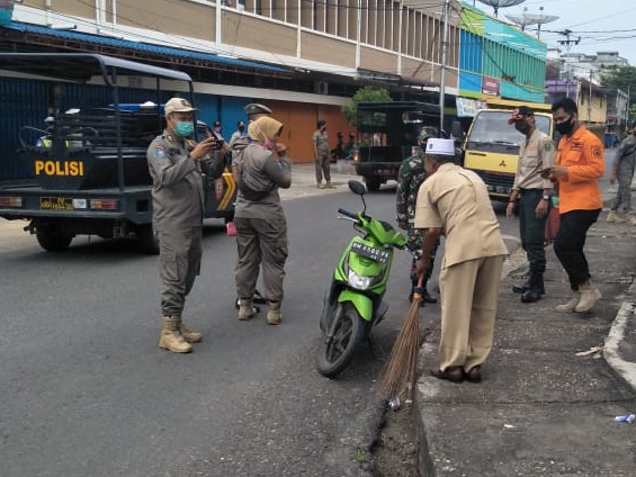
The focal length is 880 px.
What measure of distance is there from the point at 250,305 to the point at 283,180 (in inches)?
45.5

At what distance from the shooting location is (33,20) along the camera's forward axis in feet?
68.4

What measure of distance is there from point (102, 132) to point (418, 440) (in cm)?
731

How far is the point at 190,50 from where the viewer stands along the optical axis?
26.9m

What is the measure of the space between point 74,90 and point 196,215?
9522mm

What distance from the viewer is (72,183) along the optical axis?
35.1 ft

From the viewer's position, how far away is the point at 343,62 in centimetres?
3837

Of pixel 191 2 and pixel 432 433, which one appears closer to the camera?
pixel 432 433

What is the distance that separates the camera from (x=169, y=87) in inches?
1101

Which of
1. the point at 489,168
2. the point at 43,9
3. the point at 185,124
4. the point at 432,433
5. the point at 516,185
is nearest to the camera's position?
the point at 432,433

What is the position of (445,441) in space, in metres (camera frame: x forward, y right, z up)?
(4.53, 0.66, -1.06)

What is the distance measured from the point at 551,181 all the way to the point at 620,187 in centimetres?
915

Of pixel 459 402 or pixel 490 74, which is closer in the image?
pixel 459 402

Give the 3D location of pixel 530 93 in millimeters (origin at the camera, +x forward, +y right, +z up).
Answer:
(70809, 17335, 11806)

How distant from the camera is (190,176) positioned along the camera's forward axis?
266 inches

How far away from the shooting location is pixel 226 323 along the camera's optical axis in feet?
24.8

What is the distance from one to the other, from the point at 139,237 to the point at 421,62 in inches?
1519

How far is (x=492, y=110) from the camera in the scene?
59.1ft

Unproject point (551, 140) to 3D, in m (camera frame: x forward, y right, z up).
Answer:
(8.18, 2.20, 0.93)

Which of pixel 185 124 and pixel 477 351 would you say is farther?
pixel 185 124

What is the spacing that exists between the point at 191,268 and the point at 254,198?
87 centimetres

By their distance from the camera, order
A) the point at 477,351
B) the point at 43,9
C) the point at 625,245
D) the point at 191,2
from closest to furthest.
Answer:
the point at 477,351, the point at 625,245, the point at 43,9, the point at 191,2

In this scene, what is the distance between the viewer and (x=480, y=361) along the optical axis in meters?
5.57
